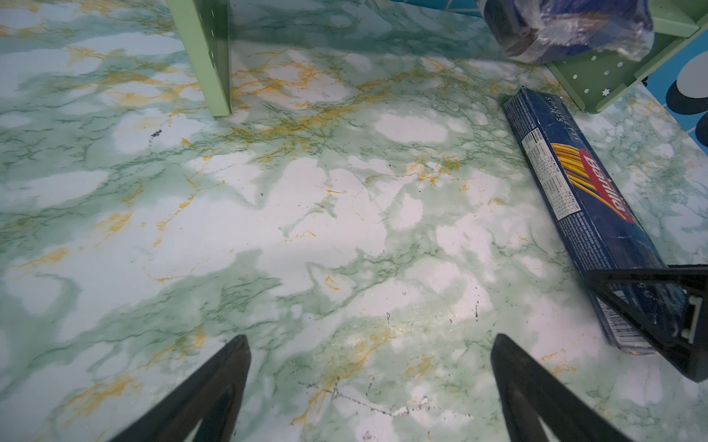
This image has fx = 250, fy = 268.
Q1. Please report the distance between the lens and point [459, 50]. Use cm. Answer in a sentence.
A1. From the lens, point [459, 50] is about 37.0 cm away.

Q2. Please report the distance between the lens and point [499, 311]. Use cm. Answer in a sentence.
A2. From the lens, point [499, 311] is about 20.2 cm away.

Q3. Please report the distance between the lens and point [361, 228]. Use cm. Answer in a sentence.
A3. From the lens, point [361, 228] is about 20.5 cm away.

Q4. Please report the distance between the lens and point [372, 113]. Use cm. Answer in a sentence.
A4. From the lens, point [372, 113] is about 26.6 cm away.

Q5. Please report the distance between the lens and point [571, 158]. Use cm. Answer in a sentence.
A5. From the lens, point [571, 158] is about 25.8 cm away.

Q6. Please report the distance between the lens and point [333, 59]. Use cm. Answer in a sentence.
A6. From the lens, point [333, 59] is about 29.0 cm away.

